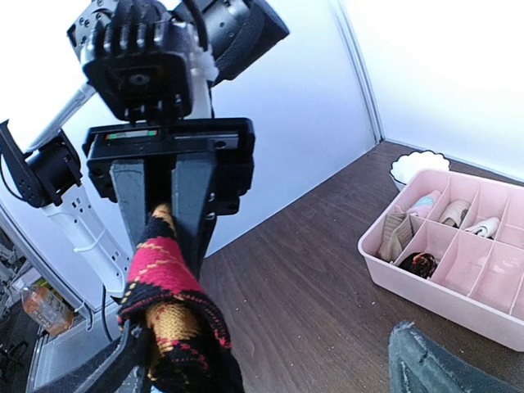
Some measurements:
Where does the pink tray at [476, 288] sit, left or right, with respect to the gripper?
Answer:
Right.
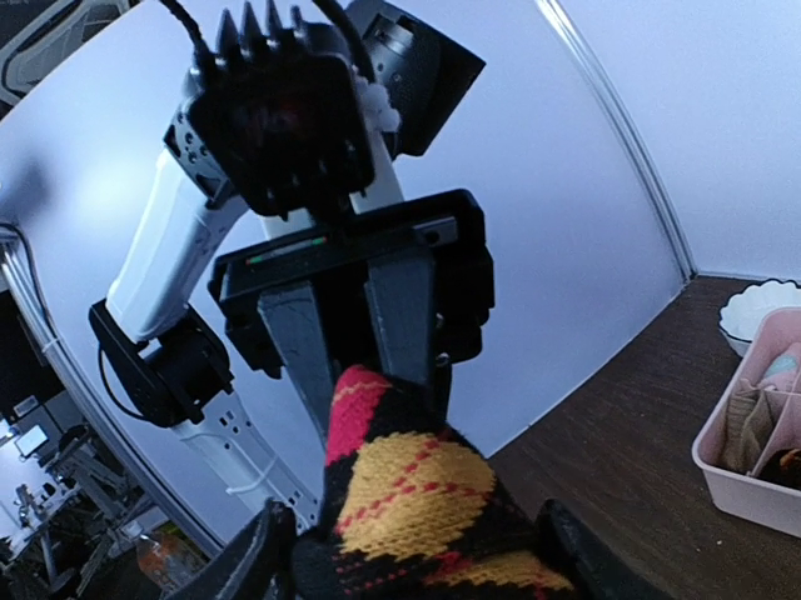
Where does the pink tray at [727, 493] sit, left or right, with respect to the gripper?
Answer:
Right.
